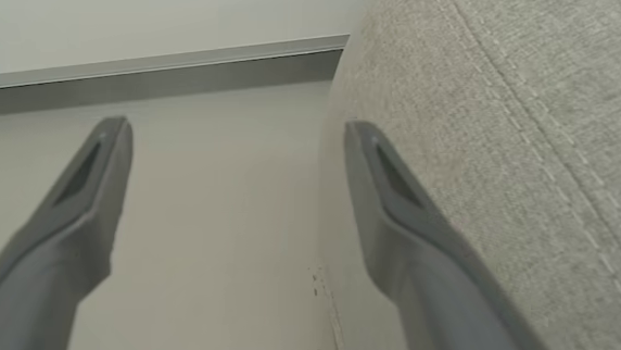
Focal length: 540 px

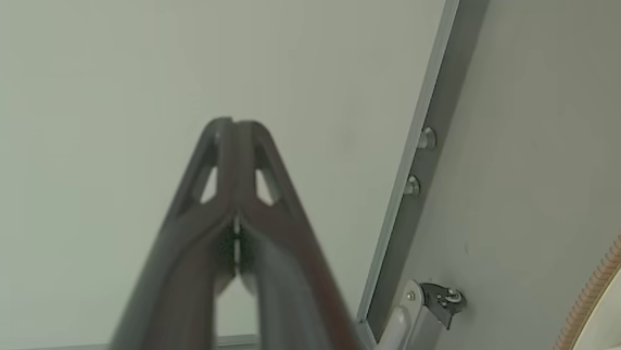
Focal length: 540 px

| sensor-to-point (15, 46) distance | 59 cm |
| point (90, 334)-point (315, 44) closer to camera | point (315, 44) |
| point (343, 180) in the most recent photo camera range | 87 cm |
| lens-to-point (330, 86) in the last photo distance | 76 cm |
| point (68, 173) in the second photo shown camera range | 71 cm |
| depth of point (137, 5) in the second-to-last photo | 51 cm |
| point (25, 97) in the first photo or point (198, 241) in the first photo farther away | point (25, 97) in the first photo |
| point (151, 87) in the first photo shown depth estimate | 64 cm |
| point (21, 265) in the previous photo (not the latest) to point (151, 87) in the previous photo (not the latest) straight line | 60 cm |
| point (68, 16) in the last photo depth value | 59 cm |
